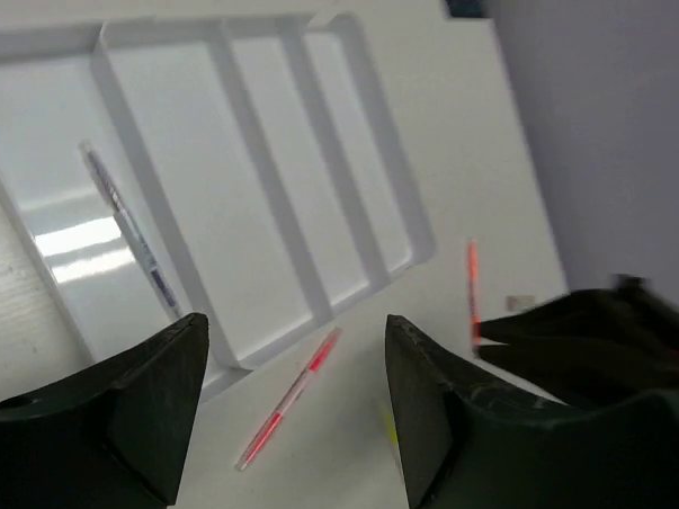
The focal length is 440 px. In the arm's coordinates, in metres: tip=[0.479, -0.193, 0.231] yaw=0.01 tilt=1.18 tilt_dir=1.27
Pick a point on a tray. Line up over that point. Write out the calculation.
Tray: pixel (184, 146)
Going straight down, the gripper lands at: (129, 342)
Gap right in the image ≈ 0.028 m
Gap up in the image ≈ 0.156 m
Image right, in the arm's axes = (cos(yaw), sin(yaw)) = (cos(0.01), sin(0.01)) = (1.000, 0.010)
Image up, in the arm's axes = (-sin(yaw), cos(yaw)) = (-0.010, 1.000)
Move = gap right × image right + gap up × image up = 0.028 × (1.000, 0.010) + 0.156 × (-0.010, 1.000) = (0.026, 0.156) m
Goal = tip + move = (0.479, -0.193) + (0.026, 0.156) = (0.505, -0.037) m
Length of the move = √(0.026² + 0.156²) = 0.158 m
Lined up already (within 0.02 m)? 0.158 ≥ 0.02, so no
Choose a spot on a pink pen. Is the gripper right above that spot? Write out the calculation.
Pink pen: pixel (291, 396)
Going straight down, the gripper lands at: (129, 342)
Gap right in the image ≈ 0.142 m
Gap up in the image ≈ -0.043 m
Image right, in the arm's axes = (cos(yaw), sin(yaw)) = (cos(0.01), sin(0.01)) = (1.000, 0.010)
Image up, in the arm's axes = (-sin(yaw), cos(yaw)) = (-0.010, 1.000)
Move = gap right × image right + gap up × image up = 0.142 × (1.000, 0.010) + (-0.043) × (-0.010, 1.000) = (0.142, -0.042) m
Goal = tip + move = (0.479, -0.193) + (0.142, -0.042) = (0.621, -0.235) m
Length of the move = √(0.142² + (-0.042)²) = 0.148 m
Lined up (within 0.02 m)? 0.148 ≥ 0.02, so no
